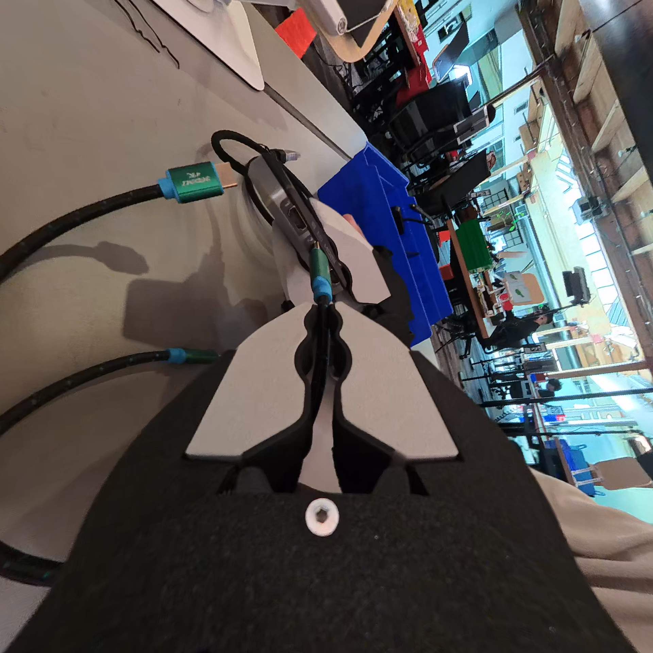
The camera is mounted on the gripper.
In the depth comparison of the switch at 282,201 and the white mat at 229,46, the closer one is the switch.
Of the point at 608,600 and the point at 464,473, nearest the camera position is the point at 464,473.
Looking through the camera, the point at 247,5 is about 41.8cm away.
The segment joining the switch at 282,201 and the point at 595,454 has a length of 392.3cm.
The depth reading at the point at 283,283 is 20.0cm.
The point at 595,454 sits 269.8cm from the camera.
